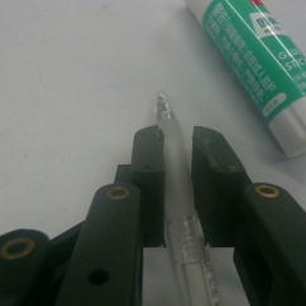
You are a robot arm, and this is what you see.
How far is the glue stick located at x=263, y=60 from me, looking through this camera?
4.0in.
Camera distance of pixel x=157, y=241?
3.1in.
For this photo, is pixel x=71, y=187 or pixel x=83, y=77 closer to the camera?
Pixel x=71, y=187.
Where along the depth axis is pixel x=264, y=13, counting from the camera?
4.3in.
